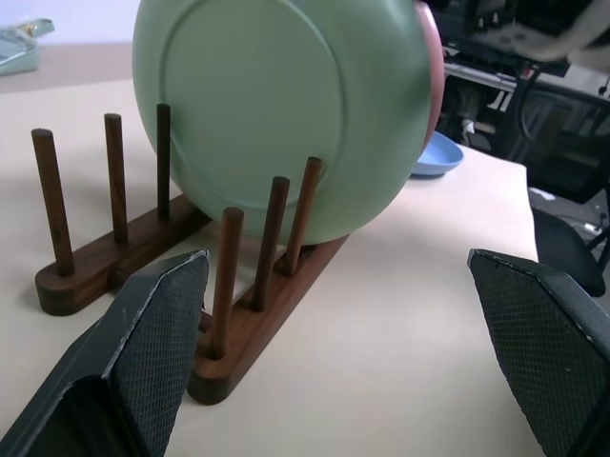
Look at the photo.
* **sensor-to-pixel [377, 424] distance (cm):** 18.9
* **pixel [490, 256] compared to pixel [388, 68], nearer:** pixel [490, 256]
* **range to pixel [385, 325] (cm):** 25.0
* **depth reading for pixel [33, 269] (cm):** 22.4
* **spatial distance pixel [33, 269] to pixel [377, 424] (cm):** 21.6
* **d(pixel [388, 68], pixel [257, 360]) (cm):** 16.4
